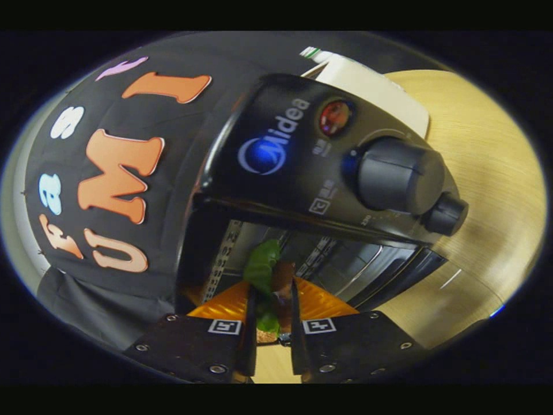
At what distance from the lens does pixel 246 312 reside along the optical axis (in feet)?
0.288

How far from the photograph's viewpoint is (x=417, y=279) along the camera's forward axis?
0.134 metres

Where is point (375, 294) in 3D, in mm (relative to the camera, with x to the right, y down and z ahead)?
(107, 105, 160)

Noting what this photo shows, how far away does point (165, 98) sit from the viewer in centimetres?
37.3

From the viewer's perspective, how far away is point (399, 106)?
137 mm

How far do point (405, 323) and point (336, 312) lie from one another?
127 millimetres

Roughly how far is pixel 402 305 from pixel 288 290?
0.134 meters

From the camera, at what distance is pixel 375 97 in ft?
0.430

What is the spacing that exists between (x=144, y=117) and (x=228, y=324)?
0.592m

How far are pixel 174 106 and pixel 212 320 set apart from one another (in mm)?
563

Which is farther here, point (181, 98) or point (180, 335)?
point (181, 98)

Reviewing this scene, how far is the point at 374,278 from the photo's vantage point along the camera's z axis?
0.162 metres

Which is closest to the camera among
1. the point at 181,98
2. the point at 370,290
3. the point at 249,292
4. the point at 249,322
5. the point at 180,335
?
the point at 180,335

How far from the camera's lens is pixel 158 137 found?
42.2cm

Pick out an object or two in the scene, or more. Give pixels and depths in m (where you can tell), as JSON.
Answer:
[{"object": "glass oven door", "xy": [409, 276]}, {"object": "black toaster oven", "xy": [302, 167]}, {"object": "large dark grey ribbed knob", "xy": [399, 176]}, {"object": "smaller dark knob", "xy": [445, 214]}, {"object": "food", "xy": [268, 271], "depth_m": 0.133}, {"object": "pale wooden table", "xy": [481, 173]}]

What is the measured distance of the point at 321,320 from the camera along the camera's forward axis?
0.071 m

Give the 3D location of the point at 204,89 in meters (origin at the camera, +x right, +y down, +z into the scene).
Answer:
(-0.196, -0.377, 0.395)

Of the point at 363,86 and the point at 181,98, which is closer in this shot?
the point at 363,86
